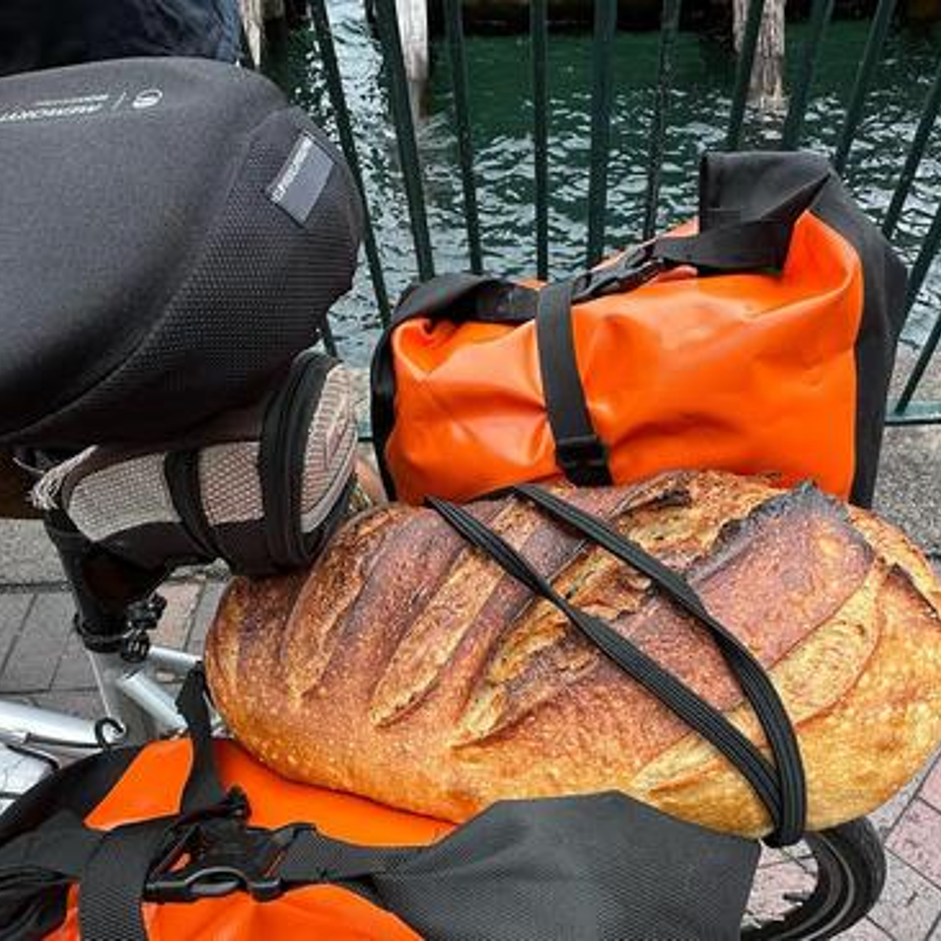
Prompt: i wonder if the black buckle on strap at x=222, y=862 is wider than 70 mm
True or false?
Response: false

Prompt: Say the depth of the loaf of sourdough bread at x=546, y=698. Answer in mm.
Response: 547 mm

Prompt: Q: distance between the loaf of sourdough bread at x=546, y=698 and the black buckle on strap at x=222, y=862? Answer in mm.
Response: 154 mm

